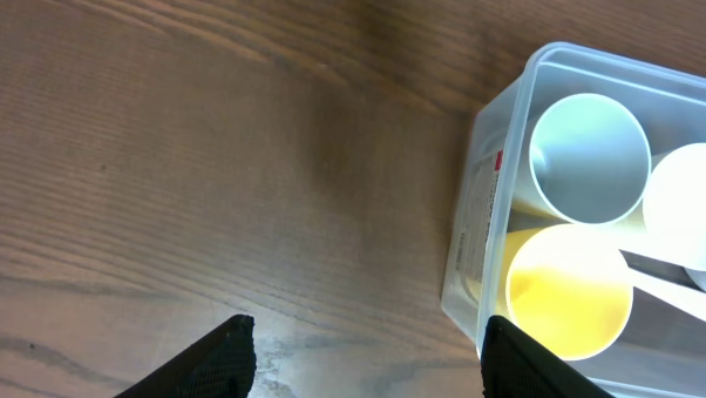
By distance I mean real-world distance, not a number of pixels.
Question: Report the point-to-point distance between pixel 673,357 and pixel 47,80. Roughly is fine. Write numbers in words.
Answer: Five hundred twenty-seven millimetres

Question: Report the depth value at pixel 252,125. Roughly is fine. Write numbers in words.
Answer: Two hundred eighty-three millimetres

Question: Range to pixel 293,208? Roughly is fine. Write numbers in words.
Answer: Two hundred eighty-three millimetres

Question: From the viewpoint of this shot, is pixel 47,80 under 500 millimetres away? (yes/no)
Answer: Yes

Question: How far does the camera sit from pixel 673,357? Roughly is fine. Write numbers in words.
Answer: Three hundred six millimetres

